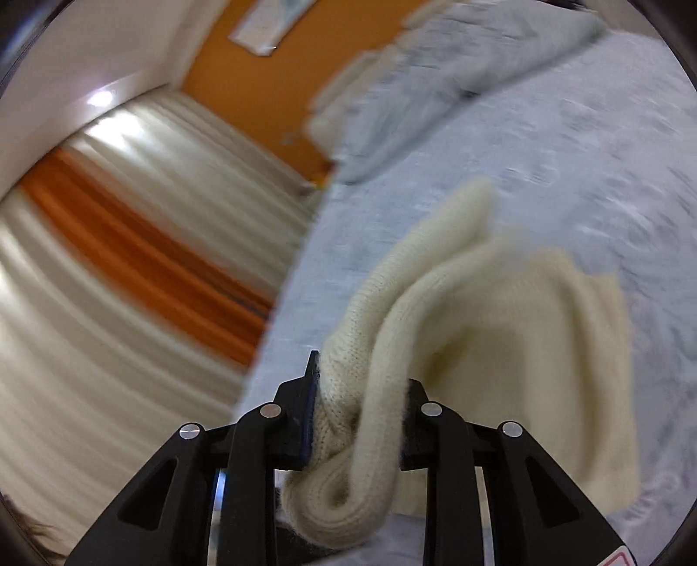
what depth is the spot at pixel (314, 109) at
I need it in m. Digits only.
1.60
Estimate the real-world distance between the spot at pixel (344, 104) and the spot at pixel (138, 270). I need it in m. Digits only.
1.56
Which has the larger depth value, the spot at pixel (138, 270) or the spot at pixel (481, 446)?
spot at pixel (138, 270)
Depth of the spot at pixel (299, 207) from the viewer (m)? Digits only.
2.06
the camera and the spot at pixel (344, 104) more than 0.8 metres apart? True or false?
True.
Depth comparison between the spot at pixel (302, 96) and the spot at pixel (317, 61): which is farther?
spot at pixel (302, 96)
